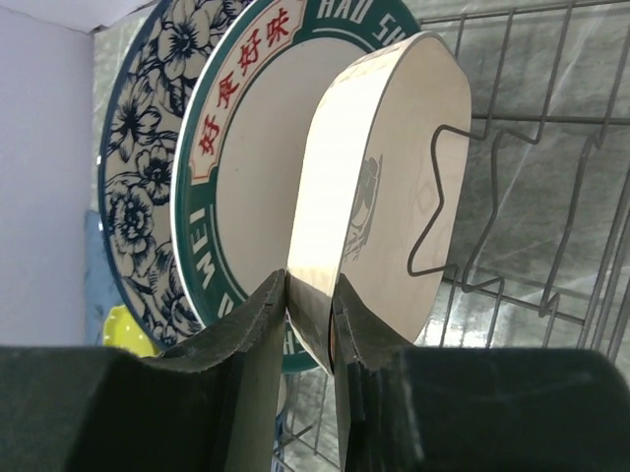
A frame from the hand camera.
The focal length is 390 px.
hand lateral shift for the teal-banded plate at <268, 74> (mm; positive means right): -18
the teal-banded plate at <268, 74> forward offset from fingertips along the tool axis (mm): 72
